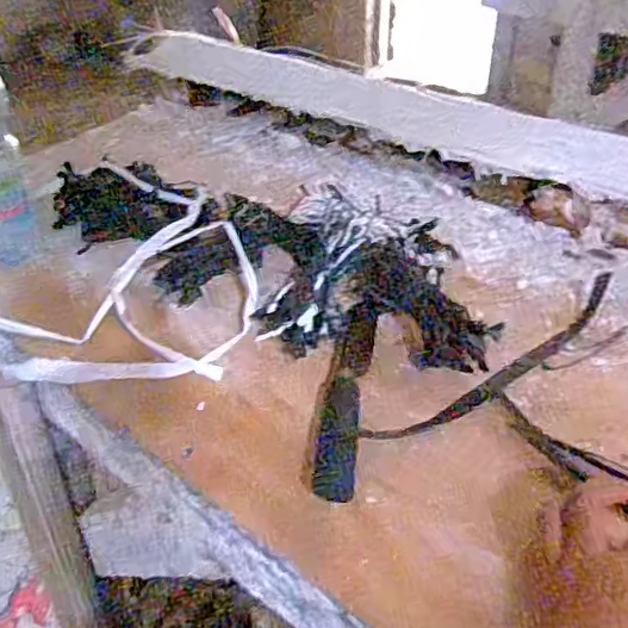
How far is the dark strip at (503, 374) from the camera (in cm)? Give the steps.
Edges: (362, 437), (612, 274)
True size ≈ 23.9 cm
Size in pixels = sqrt((612 - 362)^2 + (437 - 274)^2) = 298 px
Focal length ≈ 680 px
Depth = focal length * true size / size in pixels = 680 * 23.9 / 298 = 54.5 cm
